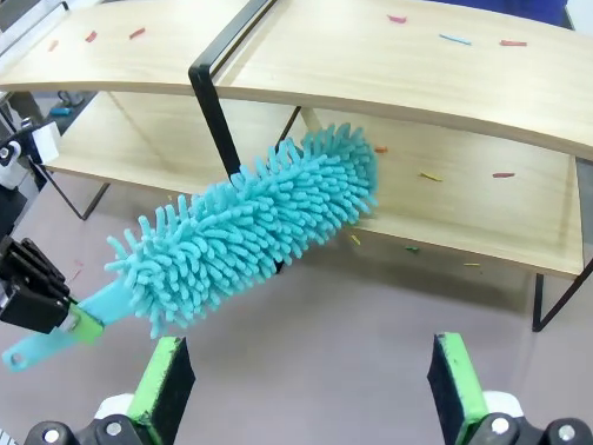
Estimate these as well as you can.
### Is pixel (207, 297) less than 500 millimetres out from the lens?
yes

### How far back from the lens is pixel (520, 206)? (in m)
0.454 metres

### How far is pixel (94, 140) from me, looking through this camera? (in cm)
64.3 centimetres

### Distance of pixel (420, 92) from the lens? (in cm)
32.1 centimetres

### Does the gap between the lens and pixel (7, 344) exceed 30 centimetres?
yes

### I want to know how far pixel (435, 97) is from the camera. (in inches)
12.5 inches

